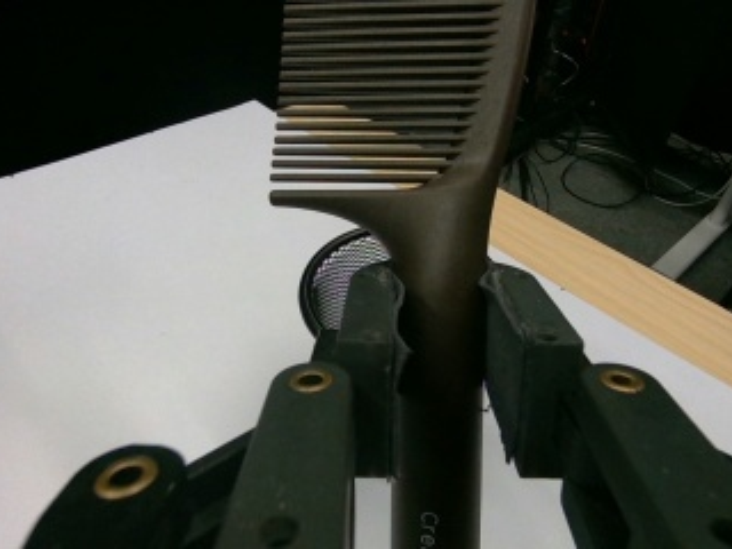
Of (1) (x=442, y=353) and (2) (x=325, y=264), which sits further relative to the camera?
(2) (x=325, y=264)

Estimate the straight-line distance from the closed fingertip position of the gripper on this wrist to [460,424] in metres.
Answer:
0.03

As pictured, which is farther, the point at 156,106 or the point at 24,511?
the point at 156,106

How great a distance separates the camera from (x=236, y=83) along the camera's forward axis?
30.62 inches

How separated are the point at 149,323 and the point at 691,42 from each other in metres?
1.49

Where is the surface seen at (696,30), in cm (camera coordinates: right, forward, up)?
(84.9, 121.5, 62.7)

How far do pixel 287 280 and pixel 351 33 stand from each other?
28.3 centimetres

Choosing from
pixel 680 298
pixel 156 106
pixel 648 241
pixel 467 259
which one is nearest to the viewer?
pixel 467 259

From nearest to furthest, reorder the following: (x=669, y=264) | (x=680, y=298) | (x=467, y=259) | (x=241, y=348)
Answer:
(x=467, y=259) → (x=241, y=348) → (x=680, y=298) → (x=669, y=264)

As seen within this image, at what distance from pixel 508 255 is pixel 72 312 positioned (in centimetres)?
31.8

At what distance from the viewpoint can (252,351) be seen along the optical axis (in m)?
0.31

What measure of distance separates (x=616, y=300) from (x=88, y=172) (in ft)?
1.51

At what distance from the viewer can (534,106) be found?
5.517ft

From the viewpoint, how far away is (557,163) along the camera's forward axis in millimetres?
1676

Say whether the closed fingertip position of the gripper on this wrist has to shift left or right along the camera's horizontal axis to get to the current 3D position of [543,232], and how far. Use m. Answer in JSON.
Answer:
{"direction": "right", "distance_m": 0.139}

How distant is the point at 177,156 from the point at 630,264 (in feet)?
1.37

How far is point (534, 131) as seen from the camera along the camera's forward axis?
1.69 meters

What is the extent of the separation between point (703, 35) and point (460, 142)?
4.944 ft

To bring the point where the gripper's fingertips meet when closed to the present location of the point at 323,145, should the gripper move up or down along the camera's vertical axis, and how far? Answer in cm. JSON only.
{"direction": "up", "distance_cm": 2.9}

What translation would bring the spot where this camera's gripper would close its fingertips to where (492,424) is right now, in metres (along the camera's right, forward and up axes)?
(0.055, 0.160, -0.077)

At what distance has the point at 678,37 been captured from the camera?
128.7 cm

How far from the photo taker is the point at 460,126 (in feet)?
0.27

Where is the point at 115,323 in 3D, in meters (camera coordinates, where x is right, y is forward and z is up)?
(-0.161, 0.331, -0.032)

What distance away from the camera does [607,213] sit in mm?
1476

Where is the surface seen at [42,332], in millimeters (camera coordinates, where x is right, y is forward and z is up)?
(-203, 325, -37)

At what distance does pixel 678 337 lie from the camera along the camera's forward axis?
342 mm

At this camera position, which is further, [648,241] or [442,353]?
[648,241]
